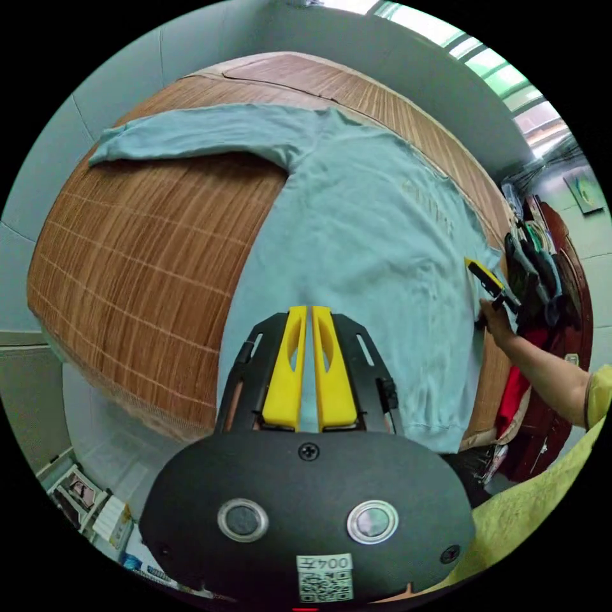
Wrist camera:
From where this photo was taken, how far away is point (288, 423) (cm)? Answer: 6.0 cm
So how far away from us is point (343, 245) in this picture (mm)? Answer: 245 mm
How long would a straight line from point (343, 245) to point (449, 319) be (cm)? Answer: 26.8 cm
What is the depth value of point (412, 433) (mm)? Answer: 255 mm
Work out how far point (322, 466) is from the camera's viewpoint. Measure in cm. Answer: 4.2 cm
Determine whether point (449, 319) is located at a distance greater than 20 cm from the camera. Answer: Yes
